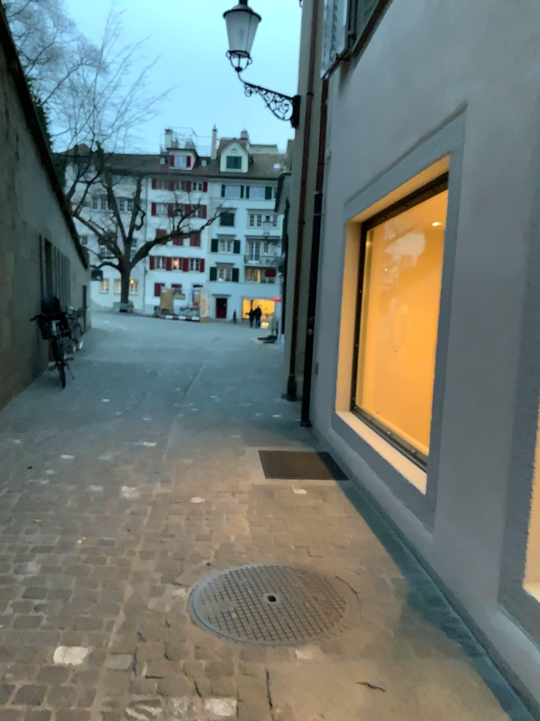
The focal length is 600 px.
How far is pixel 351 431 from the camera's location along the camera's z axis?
15.1ft

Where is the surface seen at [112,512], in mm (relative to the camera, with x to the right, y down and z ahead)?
(-924, 944, 3570)

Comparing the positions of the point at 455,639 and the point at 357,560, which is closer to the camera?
the point at 455,639

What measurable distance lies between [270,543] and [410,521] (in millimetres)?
754

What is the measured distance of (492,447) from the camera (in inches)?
89.3

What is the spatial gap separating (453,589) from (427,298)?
5.88 ft

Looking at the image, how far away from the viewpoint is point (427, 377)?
379cm

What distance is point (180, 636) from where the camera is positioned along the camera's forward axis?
2326 millimetres

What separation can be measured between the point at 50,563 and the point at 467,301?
225cm

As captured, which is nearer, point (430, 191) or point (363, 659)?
point (363, 659)

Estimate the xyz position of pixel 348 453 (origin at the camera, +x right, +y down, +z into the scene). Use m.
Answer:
(0.60, 0.76, 4.57)

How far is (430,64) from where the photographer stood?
3.14 meters

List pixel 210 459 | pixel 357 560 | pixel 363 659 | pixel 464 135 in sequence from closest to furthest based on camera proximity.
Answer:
pixel 363 659
pixel 464 135
pixel 357 560
pixel 210 459

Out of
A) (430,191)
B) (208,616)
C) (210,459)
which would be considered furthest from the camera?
(210,459)

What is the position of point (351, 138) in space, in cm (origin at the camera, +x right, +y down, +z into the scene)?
(68, -177, 498)

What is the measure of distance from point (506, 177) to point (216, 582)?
6.90 ft

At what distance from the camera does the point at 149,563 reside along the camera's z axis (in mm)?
2938

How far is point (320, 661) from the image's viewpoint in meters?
2.19

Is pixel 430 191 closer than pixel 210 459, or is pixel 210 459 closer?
pixel 430 191

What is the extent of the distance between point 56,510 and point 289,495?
58.6 inches

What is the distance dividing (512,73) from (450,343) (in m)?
1.11

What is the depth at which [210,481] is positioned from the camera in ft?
14.2

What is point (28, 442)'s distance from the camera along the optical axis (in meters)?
4.80
